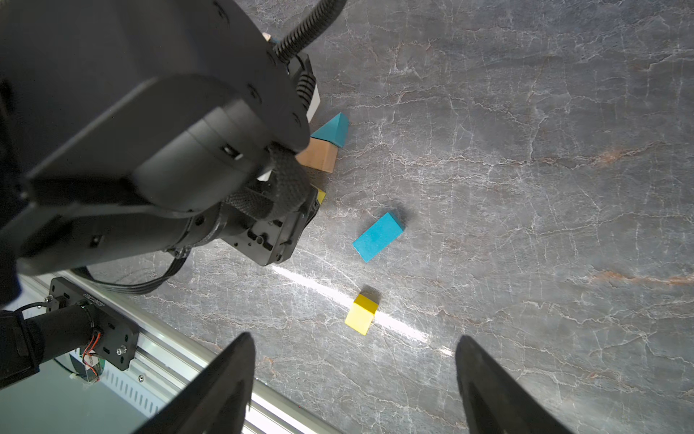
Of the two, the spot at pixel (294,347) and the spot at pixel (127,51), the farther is the spot at pixel (294,347).
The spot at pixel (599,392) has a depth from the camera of 8.8 inches.
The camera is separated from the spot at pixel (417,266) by 10.4 inches.
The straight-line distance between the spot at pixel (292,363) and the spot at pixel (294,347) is 0.8 inches.
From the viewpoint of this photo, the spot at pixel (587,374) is 8.9 inches away.
